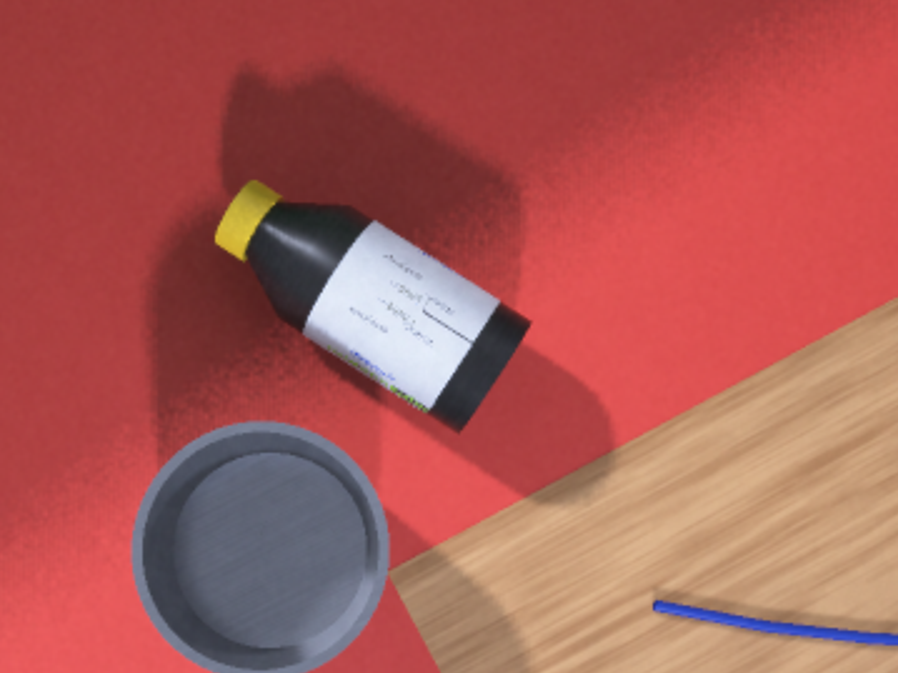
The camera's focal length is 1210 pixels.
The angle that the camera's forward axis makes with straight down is 11 deg.
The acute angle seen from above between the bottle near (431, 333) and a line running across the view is 32 deg.
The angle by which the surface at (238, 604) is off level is 0 deg.
